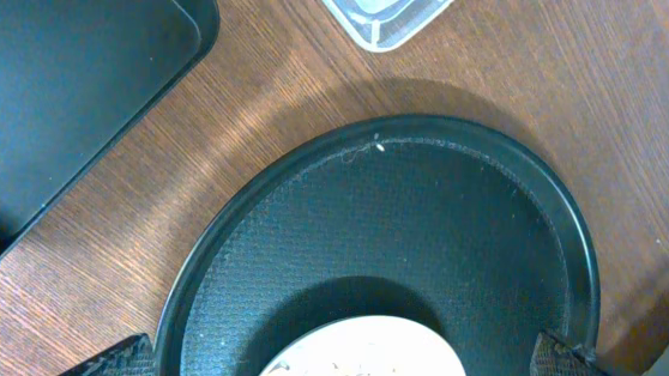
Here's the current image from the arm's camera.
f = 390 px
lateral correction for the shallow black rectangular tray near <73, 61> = left
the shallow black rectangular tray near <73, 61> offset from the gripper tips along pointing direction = 15 cm
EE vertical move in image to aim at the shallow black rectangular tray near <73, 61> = up
